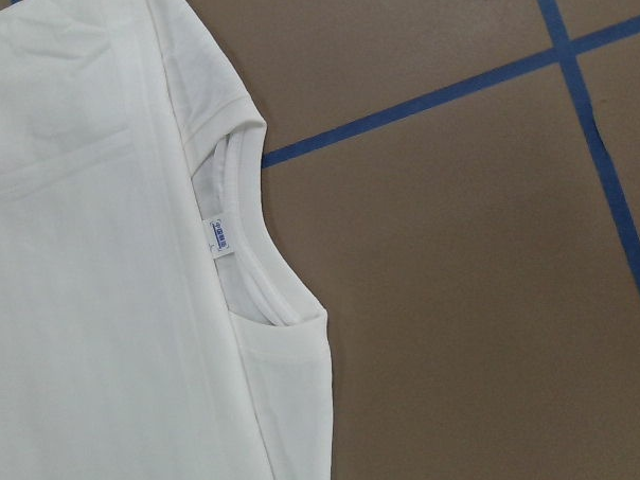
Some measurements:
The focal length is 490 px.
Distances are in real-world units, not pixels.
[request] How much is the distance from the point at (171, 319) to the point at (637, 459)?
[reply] ~31.5 centimetres
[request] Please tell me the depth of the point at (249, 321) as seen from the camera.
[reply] ~35.1 centimetres
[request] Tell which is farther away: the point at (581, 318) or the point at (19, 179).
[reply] the point at (19, 179)
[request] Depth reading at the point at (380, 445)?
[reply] ~32.6 centimetres
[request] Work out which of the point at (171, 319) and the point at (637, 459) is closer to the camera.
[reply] the point at (637, 459)
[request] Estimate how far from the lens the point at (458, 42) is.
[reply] ~32.3 centimetres
